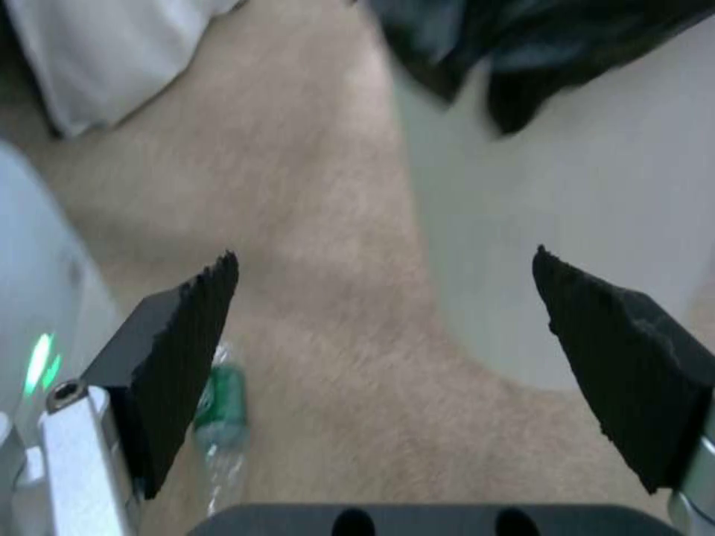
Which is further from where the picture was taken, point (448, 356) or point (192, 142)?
point (192, 142)

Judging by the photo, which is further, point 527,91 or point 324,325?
point 324,325

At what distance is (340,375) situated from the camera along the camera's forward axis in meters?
0.51

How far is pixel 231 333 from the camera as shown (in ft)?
1.73

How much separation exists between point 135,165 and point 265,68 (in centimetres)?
42.9

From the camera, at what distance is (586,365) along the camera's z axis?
0.317ft

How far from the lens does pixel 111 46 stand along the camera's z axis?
0.74 m

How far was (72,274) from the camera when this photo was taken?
1.076ft

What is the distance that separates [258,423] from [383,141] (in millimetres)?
566

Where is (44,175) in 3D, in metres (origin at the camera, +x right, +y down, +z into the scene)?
(-0.601, -0.132, 0.689)

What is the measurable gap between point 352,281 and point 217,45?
787 mm

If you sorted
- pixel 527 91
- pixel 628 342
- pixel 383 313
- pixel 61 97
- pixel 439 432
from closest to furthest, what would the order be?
pixel 628 342 < pixel 527 91 < pixel 439 432 < pixel 383 313 < pixel 61 97

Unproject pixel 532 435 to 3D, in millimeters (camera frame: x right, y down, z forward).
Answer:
(233, 168, 483)

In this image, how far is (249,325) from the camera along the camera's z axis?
53.9 cm

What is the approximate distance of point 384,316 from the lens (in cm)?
57.0

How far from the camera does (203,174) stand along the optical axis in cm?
72.5

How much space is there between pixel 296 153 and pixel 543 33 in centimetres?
71.3

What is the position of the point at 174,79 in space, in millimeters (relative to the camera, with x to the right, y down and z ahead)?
(-471, -361, 925)

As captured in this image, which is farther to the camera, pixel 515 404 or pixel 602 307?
pixel 515 404

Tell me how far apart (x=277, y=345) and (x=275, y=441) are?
4.28 inches

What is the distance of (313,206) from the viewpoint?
69.9 cm

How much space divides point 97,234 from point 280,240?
0.31m

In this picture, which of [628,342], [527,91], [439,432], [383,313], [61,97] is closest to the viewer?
[628,342]
